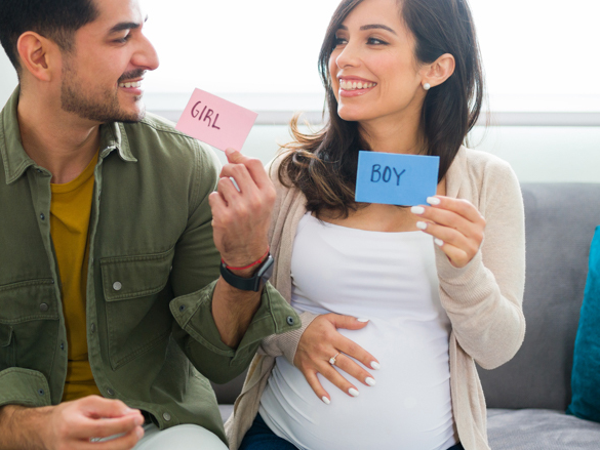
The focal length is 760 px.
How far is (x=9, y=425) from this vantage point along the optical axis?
1072 mm

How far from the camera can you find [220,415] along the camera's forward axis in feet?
4.32

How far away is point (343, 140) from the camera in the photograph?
4.96 ft

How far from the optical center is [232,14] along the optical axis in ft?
7.10

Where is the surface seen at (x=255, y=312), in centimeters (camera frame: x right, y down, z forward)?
(-7, 14, 125)

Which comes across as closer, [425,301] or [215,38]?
[425,301]

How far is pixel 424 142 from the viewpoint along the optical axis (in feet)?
4.94

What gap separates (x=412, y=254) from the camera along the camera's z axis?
1331 mm

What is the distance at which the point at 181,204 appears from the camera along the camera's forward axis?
52.7 inches

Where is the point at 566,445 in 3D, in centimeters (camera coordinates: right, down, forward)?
(54, 45, 162)

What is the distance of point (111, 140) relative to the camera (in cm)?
131

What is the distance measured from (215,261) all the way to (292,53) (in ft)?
3.29

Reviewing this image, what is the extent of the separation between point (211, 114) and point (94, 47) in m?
0.23

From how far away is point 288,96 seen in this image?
219 centimetres

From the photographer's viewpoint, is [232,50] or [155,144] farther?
[232,50]

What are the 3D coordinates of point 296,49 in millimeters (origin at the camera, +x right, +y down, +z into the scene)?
(-12, -497, 2179)

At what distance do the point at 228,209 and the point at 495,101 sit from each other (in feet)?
4.20

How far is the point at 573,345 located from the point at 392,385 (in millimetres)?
810

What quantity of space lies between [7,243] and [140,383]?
13.1 inches

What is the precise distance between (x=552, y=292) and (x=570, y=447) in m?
0.43

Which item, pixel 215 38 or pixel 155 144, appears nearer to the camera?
pixel 155 144
